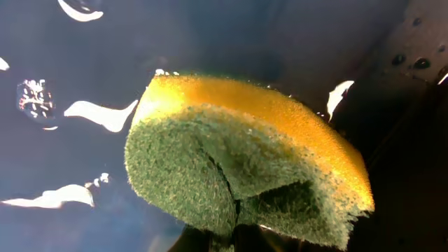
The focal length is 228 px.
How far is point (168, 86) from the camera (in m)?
0.06
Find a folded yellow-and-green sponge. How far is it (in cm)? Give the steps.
Position in the image: (244, 162)
Edges: (201, 229), (294, 101)
Apparent size = √((294 - 201)² + (229 - 101)²) = 158 px
Actual size ≈ 4.7 cm
Distance from the camera = focal length · actual size / apparent size = 228 · 4.7 / 158 = 6.8 cm
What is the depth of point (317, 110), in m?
0.08
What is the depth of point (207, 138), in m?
0.06
